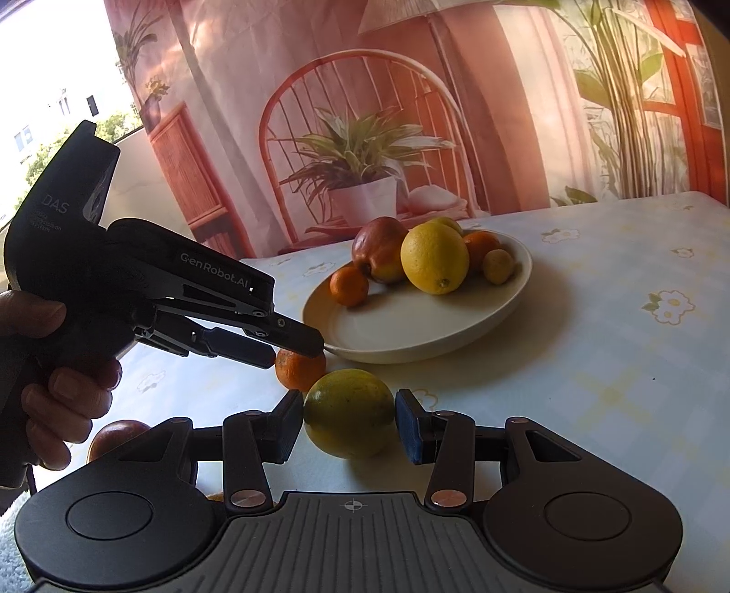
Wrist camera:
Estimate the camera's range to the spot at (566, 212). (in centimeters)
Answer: approximately 34.8 cm
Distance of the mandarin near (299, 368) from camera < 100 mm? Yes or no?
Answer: no
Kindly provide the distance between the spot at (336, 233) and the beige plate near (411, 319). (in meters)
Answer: approximately 0.456 m
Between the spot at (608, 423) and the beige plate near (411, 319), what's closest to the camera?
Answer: the spot at (608, 423)
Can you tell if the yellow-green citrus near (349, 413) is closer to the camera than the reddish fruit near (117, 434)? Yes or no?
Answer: yes
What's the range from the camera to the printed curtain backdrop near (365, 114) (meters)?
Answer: approximately 0.502 m
